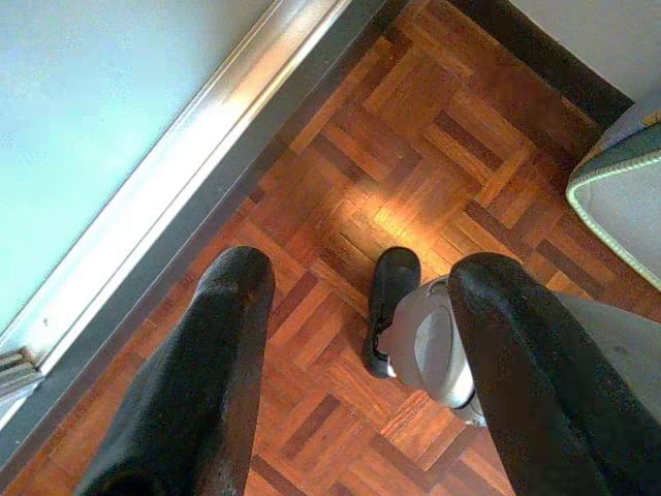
The distance between the lens and the surface at column 253, row 415 is 83 mm.
From the surface at column 253, row 415 to the surface at column 133, row 145 it is 490 mm.
From the look of it, the surface at column 16, row 367 is 517 mm from the camera.
The camera is separated from the surface at column 578, row 41 by 610 mm.
